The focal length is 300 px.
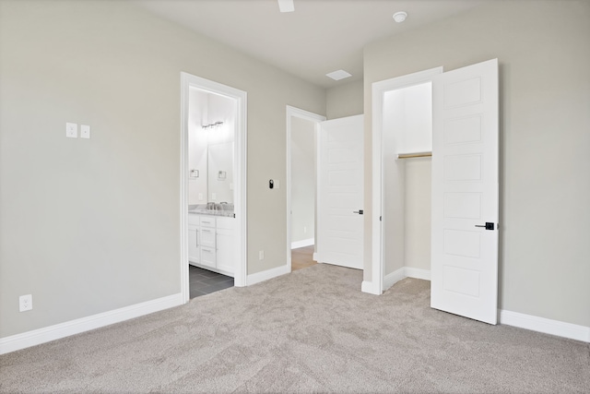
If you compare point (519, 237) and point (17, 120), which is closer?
point (17, 120)

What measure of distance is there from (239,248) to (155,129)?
1711mm

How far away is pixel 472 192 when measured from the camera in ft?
9.07

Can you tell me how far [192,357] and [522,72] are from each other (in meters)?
3.61

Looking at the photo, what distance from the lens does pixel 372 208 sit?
11.6ft

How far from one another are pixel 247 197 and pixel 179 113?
1.30 m

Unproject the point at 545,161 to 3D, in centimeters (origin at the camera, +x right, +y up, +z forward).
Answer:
(214, 30, 256)

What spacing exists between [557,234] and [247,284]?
322 centimetres

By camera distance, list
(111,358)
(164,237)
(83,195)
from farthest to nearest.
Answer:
1. (164,237)
2. (83,195)
3. (111,358)

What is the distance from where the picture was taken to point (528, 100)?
2633mm

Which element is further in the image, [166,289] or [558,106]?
[166,289]

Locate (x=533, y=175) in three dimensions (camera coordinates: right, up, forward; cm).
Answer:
(208, 19, 261)

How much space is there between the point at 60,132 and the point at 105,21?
1.08 meters

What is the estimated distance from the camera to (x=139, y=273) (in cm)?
289

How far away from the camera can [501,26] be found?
275 cm

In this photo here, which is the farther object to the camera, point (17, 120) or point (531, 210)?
point (531, 210)

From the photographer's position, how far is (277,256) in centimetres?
432

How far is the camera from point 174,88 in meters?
3.14

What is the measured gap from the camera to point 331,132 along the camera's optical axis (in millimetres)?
4949

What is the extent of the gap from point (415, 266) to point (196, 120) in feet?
14.8

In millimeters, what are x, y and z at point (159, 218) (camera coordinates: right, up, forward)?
(-1379, -215, 3027)

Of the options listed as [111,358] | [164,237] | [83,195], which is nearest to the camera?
[111,358]

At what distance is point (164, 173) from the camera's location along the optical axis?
10.1ft
